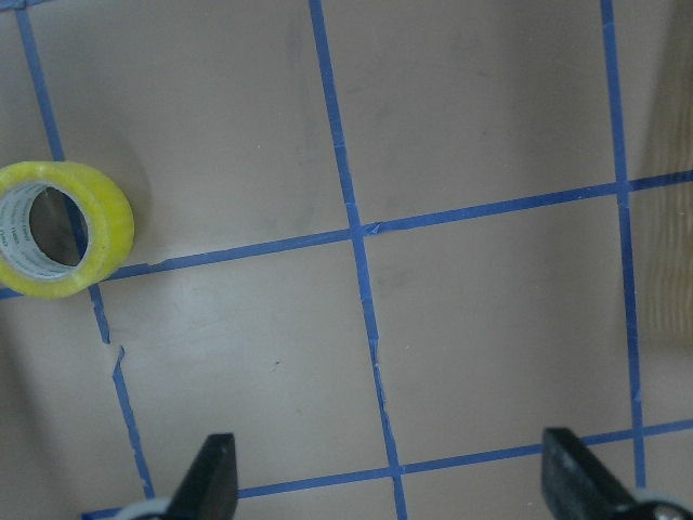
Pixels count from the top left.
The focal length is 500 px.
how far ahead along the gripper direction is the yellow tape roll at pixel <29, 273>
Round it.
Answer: 26 centimetres
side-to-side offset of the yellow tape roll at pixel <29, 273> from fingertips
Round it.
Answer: 28 centimetres left
